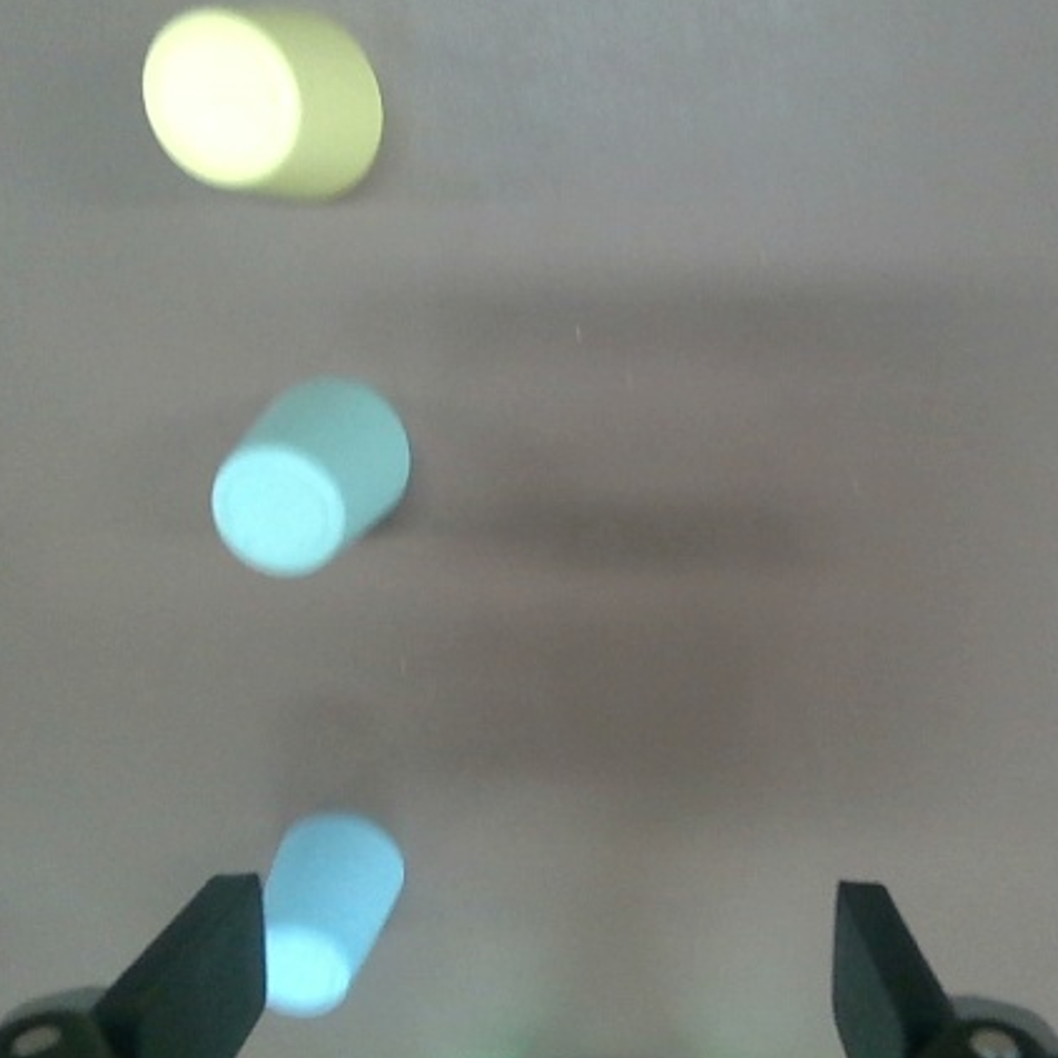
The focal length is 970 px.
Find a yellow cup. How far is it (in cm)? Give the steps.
Pixel: (261, 101)
Edge pixels: (263, 8), (263, 191)
Size in the image = 191 − 8 = 183 px
Physical size ≈ 6.4 cm
Distance from the camera = focal length × physical size / size in the image = 970 × 6.4 / 183 = 33.9 cm
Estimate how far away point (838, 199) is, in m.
0.425
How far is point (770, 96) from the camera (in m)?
0.410
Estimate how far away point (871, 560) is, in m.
0.490
